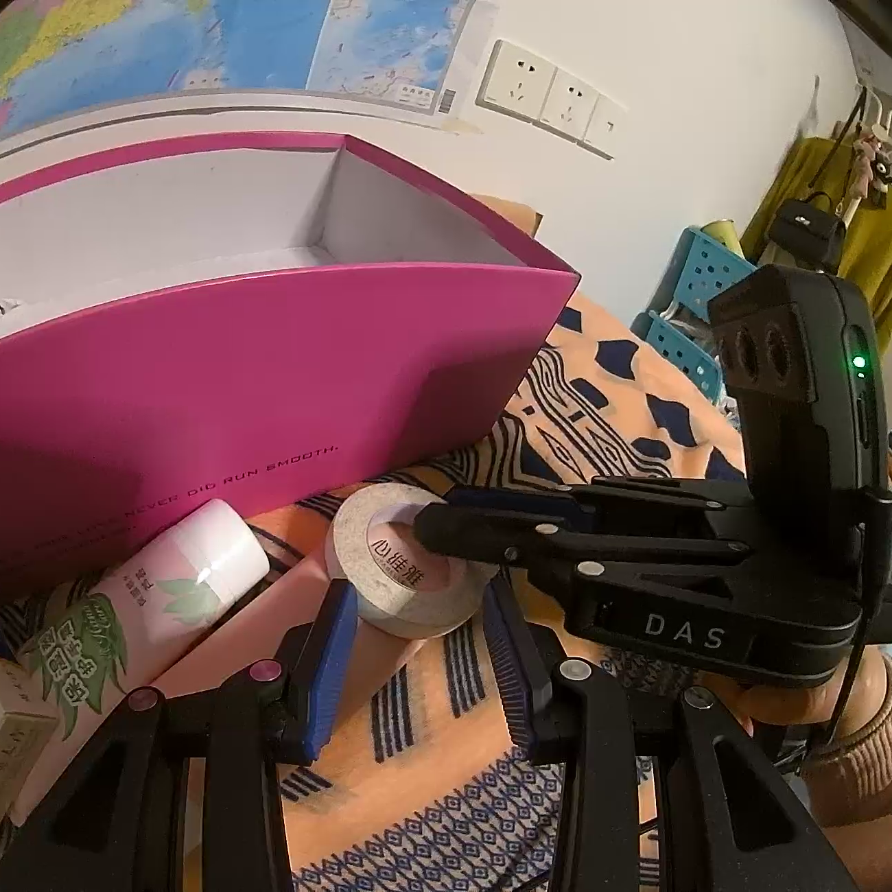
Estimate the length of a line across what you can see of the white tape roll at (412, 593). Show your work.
Actual size ≈ 5.8 cm
Edge pixels: (350, 495), (457, 627)
Apparent size = √((457 - 350)² + (627 - 495)²) = 170 px
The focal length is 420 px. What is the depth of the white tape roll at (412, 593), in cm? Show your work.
Depth = focal length × actual size / apparent size = 420 × 5.8 / 170 = 14.3 cm
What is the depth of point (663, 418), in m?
0.302
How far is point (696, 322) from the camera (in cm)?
69.1
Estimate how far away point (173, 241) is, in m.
0.237
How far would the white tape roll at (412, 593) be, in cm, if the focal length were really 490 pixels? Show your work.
Depth = focal length × actual size / apparent size = 490 × 5.8 / 170 = 16.7 cm
